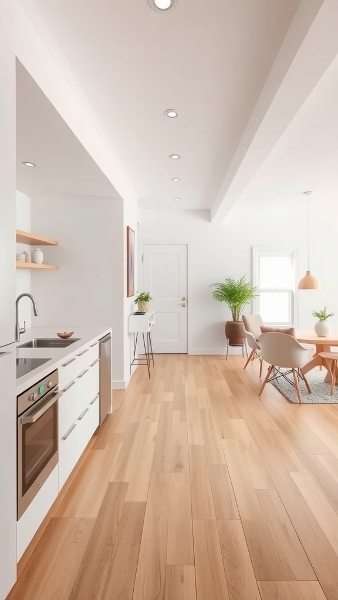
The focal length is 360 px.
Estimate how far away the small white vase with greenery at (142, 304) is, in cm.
541.0
